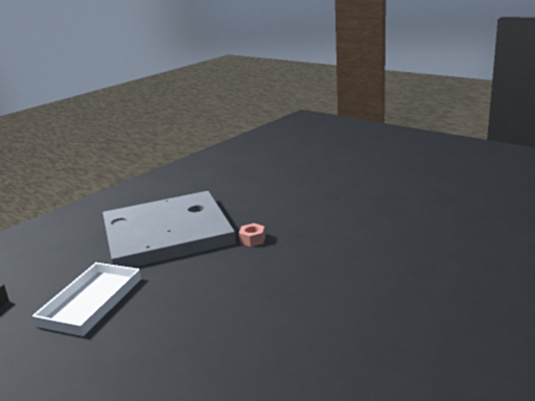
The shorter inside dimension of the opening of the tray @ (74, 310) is 7 cm.
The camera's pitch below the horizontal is 25°.
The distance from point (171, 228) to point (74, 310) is 22 cm.
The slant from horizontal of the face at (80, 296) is 1°.
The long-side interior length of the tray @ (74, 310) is 14 cm.
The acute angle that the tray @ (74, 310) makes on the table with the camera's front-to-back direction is 23°.
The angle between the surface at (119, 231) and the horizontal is 2°.
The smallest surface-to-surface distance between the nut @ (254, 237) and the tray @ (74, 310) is 17 cm.
